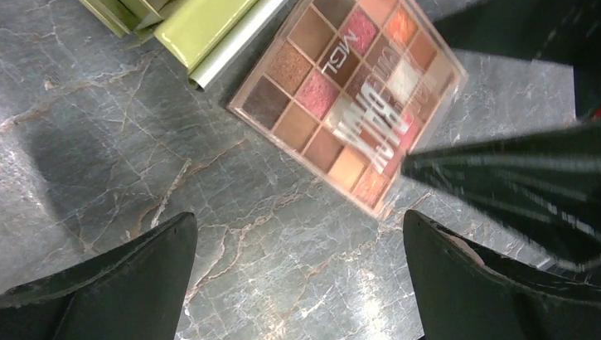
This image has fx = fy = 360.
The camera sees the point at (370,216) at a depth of 208 mm.
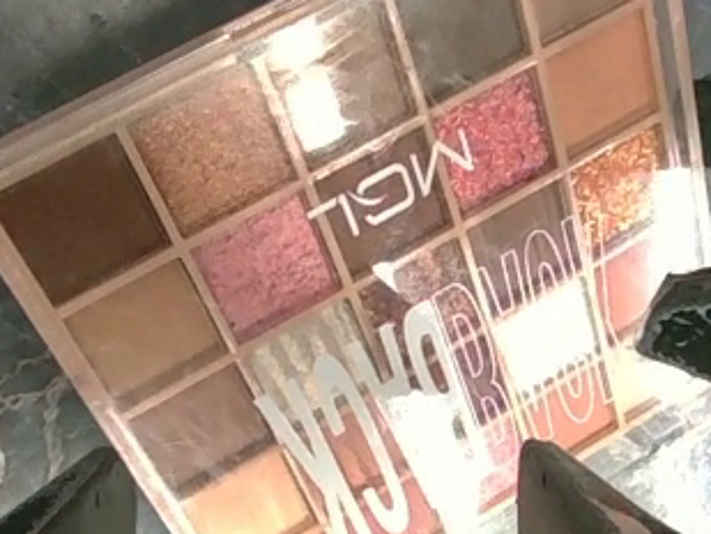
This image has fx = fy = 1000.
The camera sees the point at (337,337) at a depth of 155 mm.
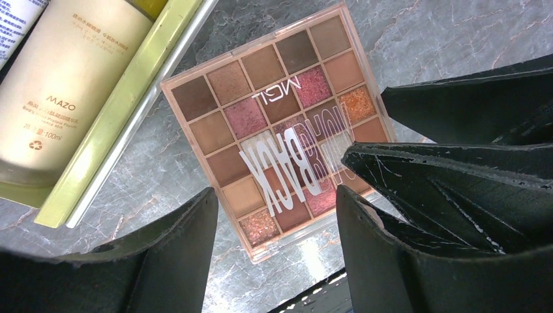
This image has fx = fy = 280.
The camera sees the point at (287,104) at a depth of 146 mm.
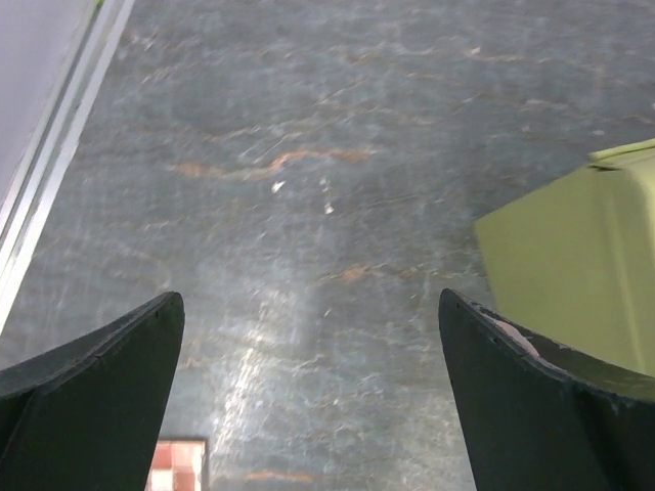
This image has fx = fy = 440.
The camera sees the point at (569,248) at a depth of 227 mm.
